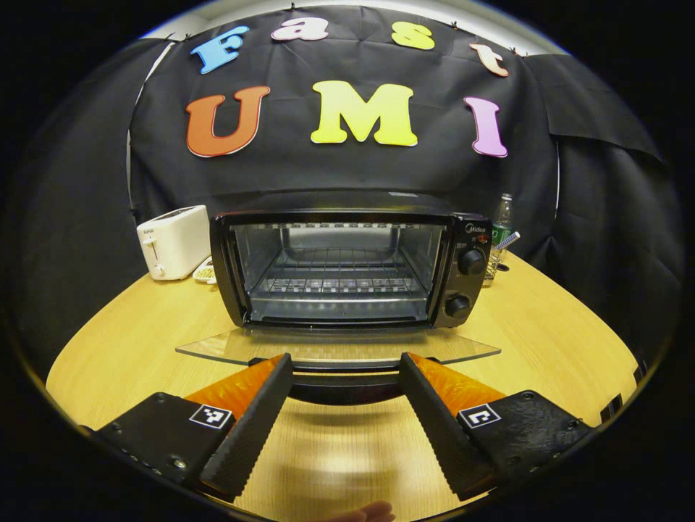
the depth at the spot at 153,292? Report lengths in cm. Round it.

roughly 37cm

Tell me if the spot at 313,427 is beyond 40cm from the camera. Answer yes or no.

no

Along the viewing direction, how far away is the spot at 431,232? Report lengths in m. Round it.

roughly 0.27m

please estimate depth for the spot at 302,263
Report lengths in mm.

roughly 414mm

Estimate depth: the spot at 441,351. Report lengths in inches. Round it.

roughly 11in

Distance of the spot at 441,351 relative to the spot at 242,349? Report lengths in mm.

roughly 270mm

